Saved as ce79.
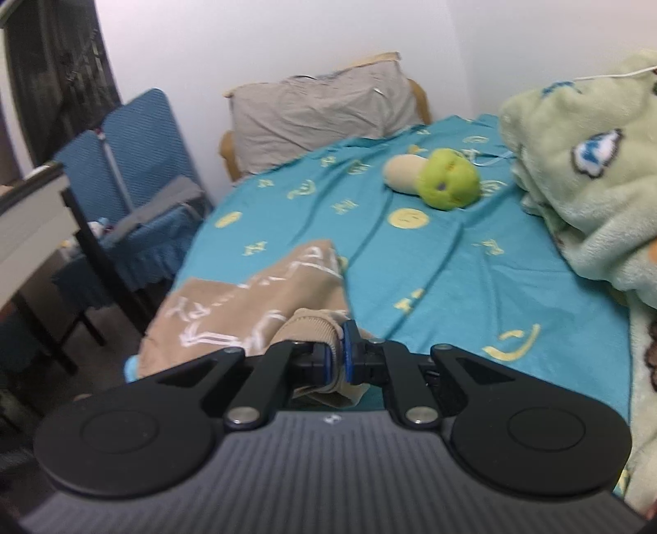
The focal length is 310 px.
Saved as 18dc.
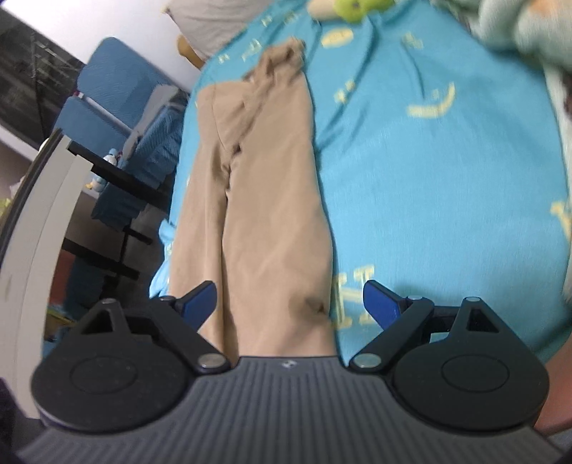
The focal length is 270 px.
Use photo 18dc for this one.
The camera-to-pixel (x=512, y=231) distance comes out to 146 millimeters.
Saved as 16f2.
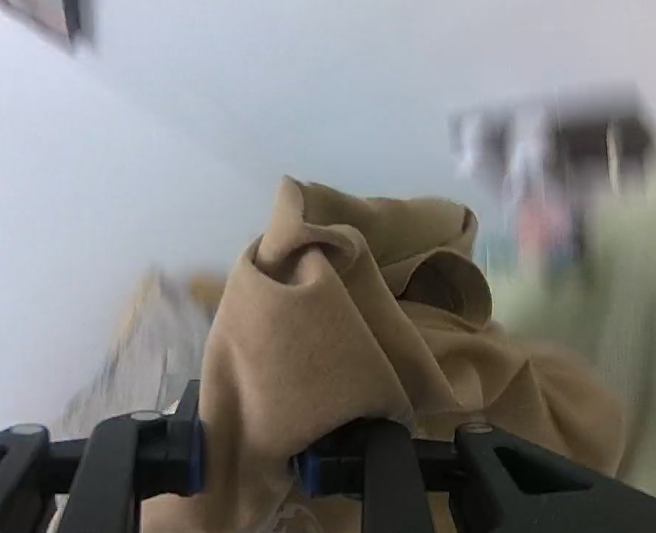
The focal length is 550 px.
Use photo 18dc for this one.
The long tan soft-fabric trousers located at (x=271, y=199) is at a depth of 275 millimeters.
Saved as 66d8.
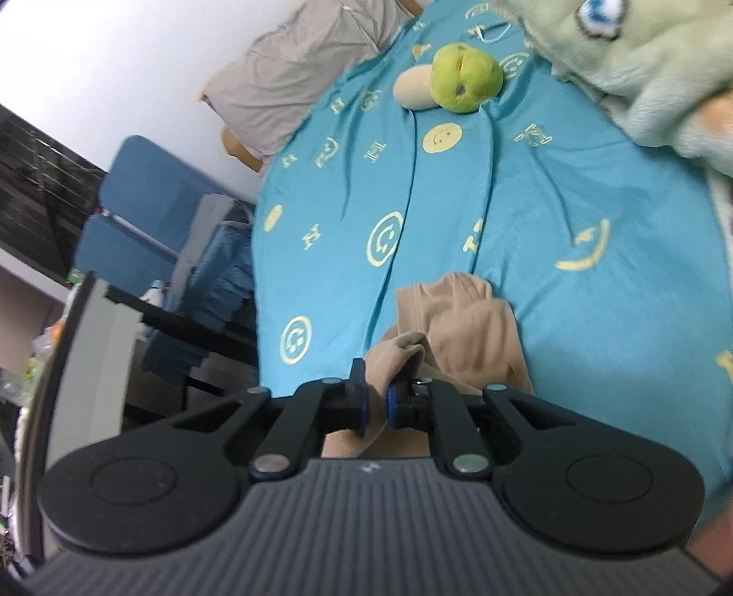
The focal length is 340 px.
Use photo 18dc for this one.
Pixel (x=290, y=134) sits 310 millimeters from the camera.
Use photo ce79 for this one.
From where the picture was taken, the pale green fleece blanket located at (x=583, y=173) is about 232 millimeters away.
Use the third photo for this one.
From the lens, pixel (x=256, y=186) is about 1451 millimeters away.
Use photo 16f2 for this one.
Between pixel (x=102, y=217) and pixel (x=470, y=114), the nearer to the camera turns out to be pixel (x=470, y=114).
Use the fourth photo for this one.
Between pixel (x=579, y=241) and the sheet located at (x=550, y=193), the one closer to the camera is pixel (x=579, y=241).
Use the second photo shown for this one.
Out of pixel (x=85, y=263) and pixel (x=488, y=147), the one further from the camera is pixel (x=85, y=263).
